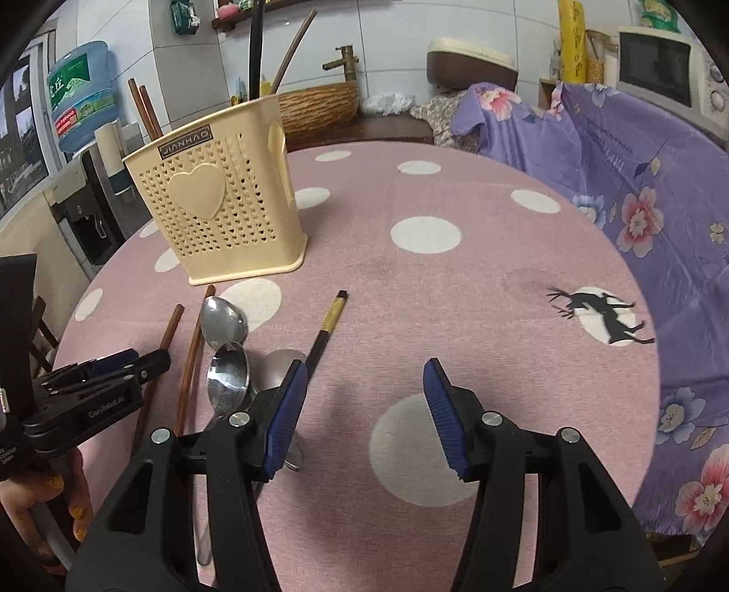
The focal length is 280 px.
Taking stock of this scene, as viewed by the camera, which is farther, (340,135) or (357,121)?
(357,121)

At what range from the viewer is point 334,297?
0.734 ft

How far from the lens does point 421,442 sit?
0.445ft

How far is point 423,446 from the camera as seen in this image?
5.27 inches

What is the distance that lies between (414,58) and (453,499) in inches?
46.42

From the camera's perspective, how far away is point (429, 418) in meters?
0.15

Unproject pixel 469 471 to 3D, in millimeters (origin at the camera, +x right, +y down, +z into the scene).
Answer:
(29, 49, 62)

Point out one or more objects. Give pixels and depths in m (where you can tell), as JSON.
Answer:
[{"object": "black chopstick", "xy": [326, 328], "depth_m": 0.196}, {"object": "woven basket", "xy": [319, 103], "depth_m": 0.603}, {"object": "spoons", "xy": [228, 374], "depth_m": 0.154}, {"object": "purple floral cloth", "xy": [638, 191]}, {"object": "water dispenser", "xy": [87, 205]}, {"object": "microwave", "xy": [661, 68]}]

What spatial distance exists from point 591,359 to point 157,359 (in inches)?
12.58

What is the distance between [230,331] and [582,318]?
0.917 ft

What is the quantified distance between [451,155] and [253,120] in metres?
0.40

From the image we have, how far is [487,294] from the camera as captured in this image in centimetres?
20.8

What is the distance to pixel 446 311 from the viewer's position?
0.659ft

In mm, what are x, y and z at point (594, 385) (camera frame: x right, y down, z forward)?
(156, 63, 135)

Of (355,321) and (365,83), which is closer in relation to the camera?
(355,321)

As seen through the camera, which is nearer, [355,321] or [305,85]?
[355,321]

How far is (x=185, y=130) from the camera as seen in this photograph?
0.15 metres

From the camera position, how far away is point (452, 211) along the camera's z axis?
0.30m
